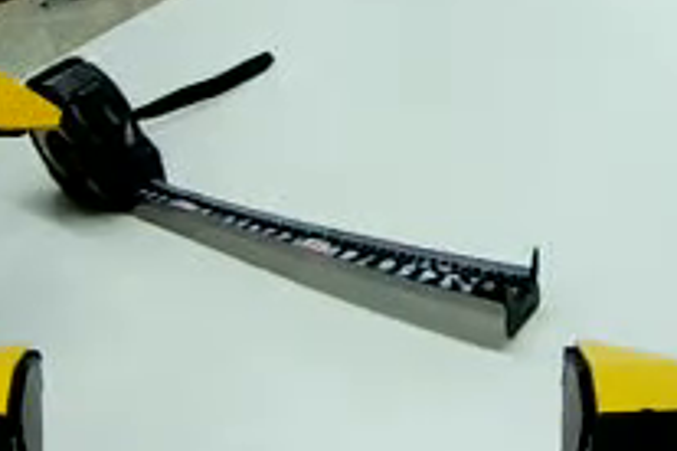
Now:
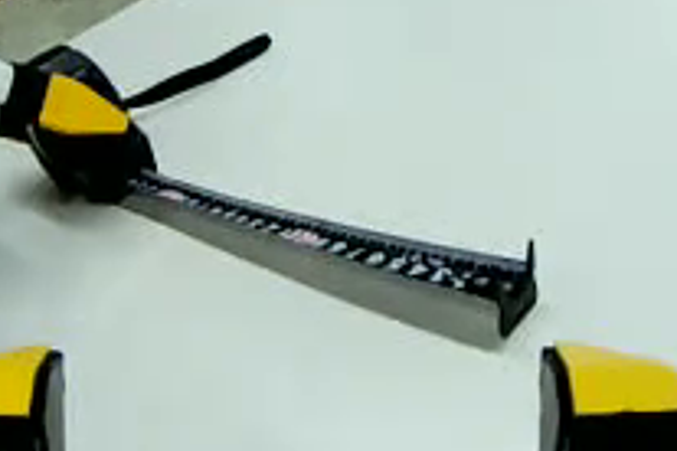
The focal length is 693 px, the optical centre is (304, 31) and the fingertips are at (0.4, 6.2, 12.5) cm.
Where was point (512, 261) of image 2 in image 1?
[517, 267]
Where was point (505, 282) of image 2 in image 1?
[511, 287]
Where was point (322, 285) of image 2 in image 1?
[328, 289]
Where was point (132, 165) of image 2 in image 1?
[142, 175]
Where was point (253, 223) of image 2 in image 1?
[265, 232]
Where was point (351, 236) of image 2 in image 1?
[362, 244]
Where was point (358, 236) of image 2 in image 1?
[368, 244]
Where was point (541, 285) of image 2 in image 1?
[544, 290]
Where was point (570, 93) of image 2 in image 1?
[567, 111]
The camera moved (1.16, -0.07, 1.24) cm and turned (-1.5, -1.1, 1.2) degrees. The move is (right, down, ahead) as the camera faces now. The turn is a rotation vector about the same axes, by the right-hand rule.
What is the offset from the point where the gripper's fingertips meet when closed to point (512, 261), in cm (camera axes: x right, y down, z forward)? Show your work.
Same point in image 1: (517, 267)
Lens distortion: too large to triangulate
Depth ≈ 21.4 cm
Right of the camera ≈ 6.9 cm
Down from the camera ≈ 7.6 cm
Offset = (right, down, depth) − fingertips = (6.9, 7.6, 21.4) − (0.4, 6.2, 12.5) = (6.5, 1.4, 8.9) cm
Between the fingers? no
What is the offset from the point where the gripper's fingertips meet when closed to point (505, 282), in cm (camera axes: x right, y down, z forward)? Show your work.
Same point in image 1: (511, 287)
Lens distortion: too large to triangulate
Depth ≈ 20.6 cm
Right of the camera ≈ 6.5 cm
Down from the camera ≈ 8.1 cm
Offset = (right, down, depth) − fingertips = (6.5, 8.1, 20.6) − (0.4, 6.2, 12.5) = (6.1, 1.9, 8.1) cm
Between the fingers? no
